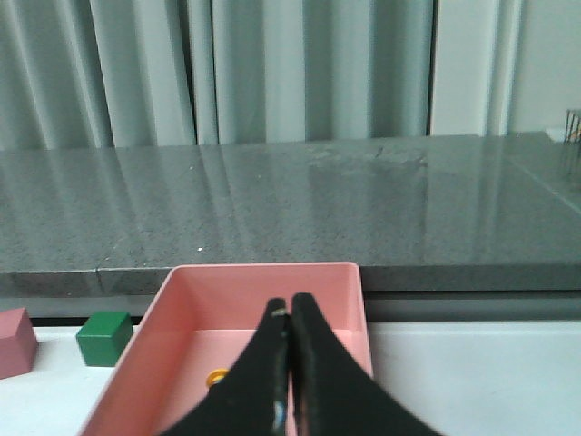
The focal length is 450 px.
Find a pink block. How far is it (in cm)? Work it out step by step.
Position in the image: (19, 344)
Edges: (19, 309), (19, 374)
Apparent size = 374 - 309 = 65 px
Physical size ≈ 8.1 cm
Distance from the camera = focal length × physical size / apparent size = 450 × 8.1 / 65 = 56.1 cm
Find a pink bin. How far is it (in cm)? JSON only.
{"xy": [202, 317], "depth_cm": 61.0}
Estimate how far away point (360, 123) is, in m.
1.153
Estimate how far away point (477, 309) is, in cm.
59.8
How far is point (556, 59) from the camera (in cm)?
104.5
